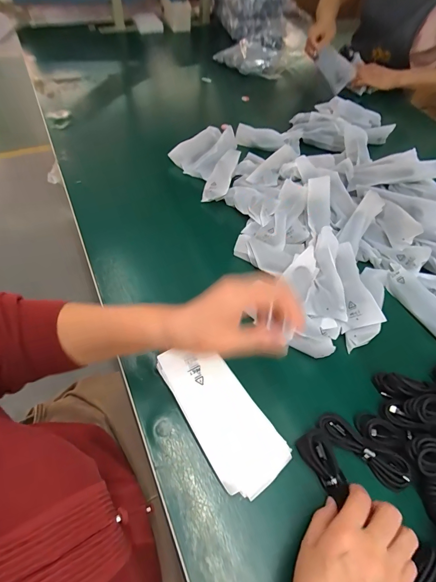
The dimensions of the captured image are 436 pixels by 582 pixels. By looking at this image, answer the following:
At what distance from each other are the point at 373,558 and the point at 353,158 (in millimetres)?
703

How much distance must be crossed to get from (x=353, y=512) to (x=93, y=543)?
0.234m

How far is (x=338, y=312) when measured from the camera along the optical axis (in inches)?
17.80

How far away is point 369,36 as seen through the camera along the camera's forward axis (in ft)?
3.154

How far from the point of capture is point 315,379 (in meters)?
0.468

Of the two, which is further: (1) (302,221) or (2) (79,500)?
(1) (302,221)

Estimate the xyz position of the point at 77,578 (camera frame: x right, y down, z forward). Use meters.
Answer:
(-0.086, 0.176, 0.190)

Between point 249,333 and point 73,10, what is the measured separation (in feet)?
4.790

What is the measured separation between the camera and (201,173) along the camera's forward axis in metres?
0.643

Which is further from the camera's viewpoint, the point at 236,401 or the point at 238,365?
the point at 238,365

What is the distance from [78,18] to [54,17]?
5.27 inches

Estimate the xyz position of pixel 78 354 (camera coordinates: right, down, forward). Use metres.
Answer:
(-0.145, 0.066, 0.322)

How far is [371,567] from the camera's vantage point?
0.867 feet

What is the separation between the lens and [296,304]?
0.945 ft

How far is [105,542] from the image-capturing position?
21.5 centimetres

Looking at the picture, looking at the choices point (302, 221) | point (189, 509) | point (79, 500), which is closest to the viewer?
point (79, 500)

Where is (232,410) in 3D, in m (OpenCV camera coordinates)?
(0.018, 0.146, 0.381)

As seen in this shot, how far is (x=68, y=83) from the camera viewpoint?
0.810 metres

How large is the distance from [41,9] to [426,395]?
1726 millimetres

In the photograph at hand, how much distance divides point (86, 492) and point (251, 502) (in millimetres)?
200

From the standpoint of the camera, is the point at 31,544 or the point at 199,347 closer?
the point at 31,544

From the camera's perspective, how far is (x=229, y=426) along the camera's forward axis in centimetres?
36.8

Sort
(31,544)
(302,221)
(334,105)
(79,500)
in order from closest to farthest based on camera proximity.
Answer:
(31,544)
(79,500)
(302,221)
(334,105)
